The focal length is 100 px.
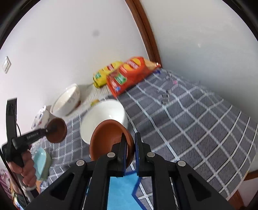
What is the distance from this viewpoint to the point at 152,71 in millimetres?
341

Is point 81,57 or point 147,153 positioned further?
point 81,57

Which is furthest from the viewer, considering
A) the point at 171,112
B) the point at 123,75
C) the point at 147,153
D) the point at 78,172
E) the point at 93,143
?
the point at 123,75

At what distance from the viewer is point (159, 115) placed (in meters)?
0.22

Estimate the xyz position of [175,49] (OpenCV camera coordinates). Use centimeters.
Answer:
(20.4, -27.7, 36.5)

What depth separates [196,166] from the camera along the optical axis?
13.0 cm

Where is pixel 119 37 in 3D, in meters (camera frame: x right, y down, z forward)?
(-0.061, -0.391, 0.428)

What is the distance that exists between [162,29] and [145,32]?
0.12m

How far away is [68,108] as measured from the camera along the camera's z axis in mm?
366

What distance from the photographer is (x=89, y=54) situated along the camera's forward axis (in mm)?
429

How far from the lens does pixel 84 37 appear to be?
1.178ft

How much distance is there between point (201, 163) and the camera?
5.07 inches

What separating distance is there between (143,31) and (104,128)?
0.54 meters

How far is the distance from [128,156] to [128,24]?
1.947 ft

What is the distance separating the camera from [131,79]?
1.052 ft

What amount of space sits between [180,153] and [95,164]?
157 mm

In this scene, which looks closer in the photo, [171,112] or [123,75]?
[171,112]

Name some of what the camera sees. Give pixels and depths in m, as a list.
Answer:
- grey checked cloth (193, 121): 0.187 m
- orange-brown small bowl (108, 139): 0.122 m
